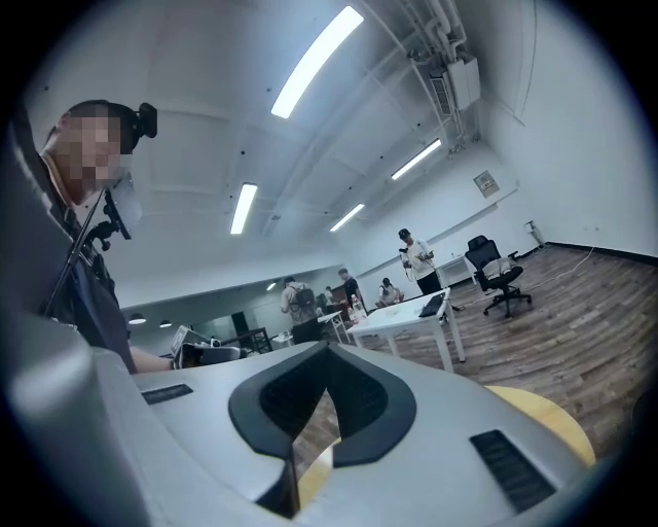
Depth estimate for the spot at pixel (318, 251), please. Tell me briefly. Answer: Around 6.05 meters.
Would you say the spot at pixel (281, 255) lies more than 3 meters from where the camera is? Answer: Yes
Work out how far the spot at pixel (317, 196) is from the spot at pixel (281, 255). Tell me briefly. Answer: roughly 2.23 meters
Give me the range from the camera to the spot at pixel (316, 232). Answer in a sentence. Answer: It's roughly 6.02 meters from the lens.
How far is the spot at pixel (249, 125) from where the picture was taken? Tell me briefly. Answer: Estimated at 1.89 meters.
Quick one: depth of the spot at pixel (355, 173)? Tell me briefly. Answer: Roughly 3.72 meters.
what is distance of the spot at pixel (369, 248) to the camera
Answer in a sentence. Answer: Its depth is about 6.00 meters.
